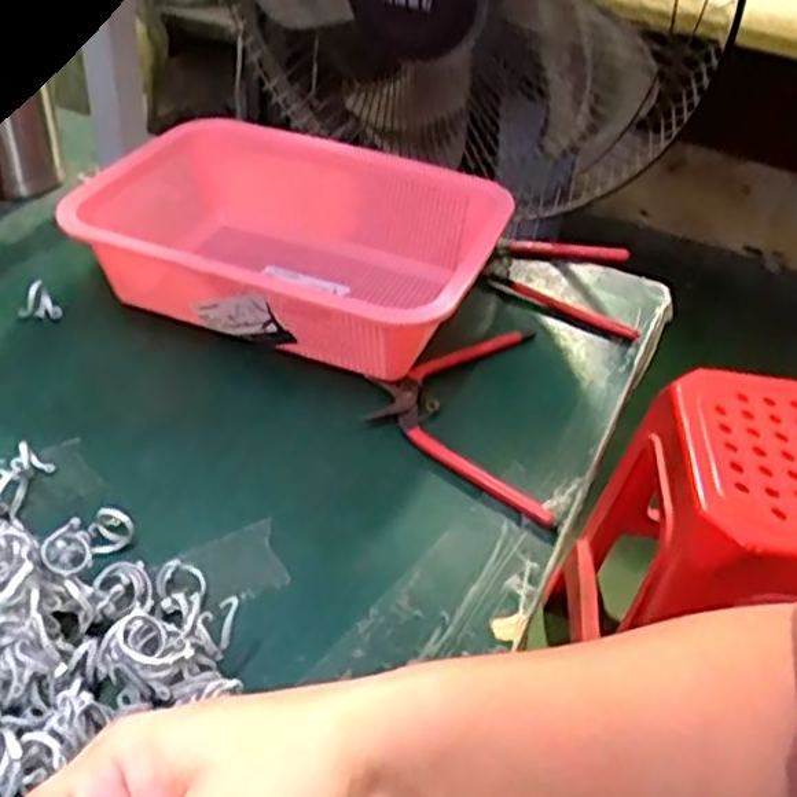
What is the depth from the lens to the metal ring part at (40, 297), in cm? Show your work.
Edges: (18, 312), (63, 312)
True size across the view ≈ 3.0 cm
Size in the image = 63 − 18 = 45 px
Focal length ≈ 850 px
Depth = focal length × true size / size in the image = 850 × 3.0 / 45 = 56.7 cm
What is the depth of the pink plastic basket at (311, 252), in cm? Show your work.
Edges: (78, 185), (464, 298)
True size across the view ≈ 28.0 cm
Size in the image = √((464 − 78)² + (298 − 185)²) = 402 px
Depth = focal length × true size / size in the image = 850 × 28.0 / 402 = 59.2 cm
